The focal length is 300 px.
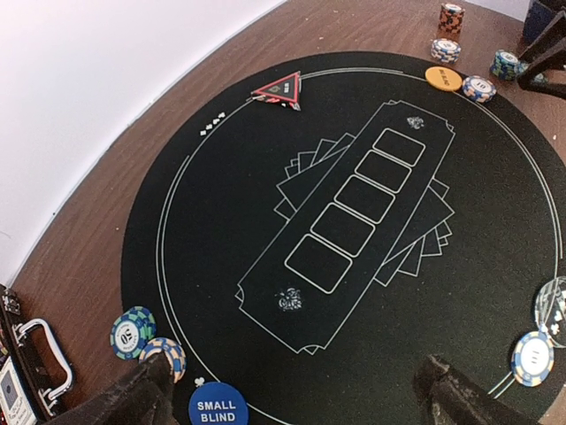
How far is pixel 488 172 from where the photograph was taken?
0.24 m

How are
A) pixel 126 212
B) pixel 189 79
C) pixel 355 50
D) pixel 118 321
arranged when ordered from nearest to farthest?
pixel 118 321 < pixel 126 212 < pixel 355 50 < pixel 189 79

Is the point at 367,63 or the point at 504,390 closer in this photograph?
the point at 504,390

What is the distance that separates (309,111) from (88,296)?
31.5 centimetres

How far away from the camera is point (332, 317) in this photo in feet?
0.70

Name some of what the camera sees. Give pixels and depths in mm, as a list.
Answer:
- blue small-blind button [217,405]: 189 mm

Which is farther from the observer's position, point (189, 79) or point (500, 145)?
point (189, 79)

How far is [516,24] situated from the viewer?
37.8 centimetres

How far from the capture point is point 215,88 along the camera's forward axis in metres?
0.38

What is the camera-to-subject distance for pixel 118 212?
0.30 metres

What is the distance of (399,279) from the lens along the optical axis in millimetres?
216

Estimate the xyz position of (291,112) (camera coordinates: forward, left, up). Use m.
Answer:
(0.321, 0.000, 0.122)

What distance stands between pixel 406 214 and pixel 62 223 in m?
0.41

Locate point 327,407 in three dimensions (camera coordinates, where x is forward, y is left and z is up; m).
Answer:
(0.181, -0.026, -0.131)

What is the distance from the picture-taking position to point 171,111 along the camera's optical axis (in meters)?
0.37

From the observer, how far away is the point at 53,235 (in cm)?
31.0

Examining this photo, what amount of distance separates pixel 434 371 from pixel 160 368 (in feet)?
0.30

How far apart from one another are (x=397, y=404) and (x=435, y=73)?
360 millimetres
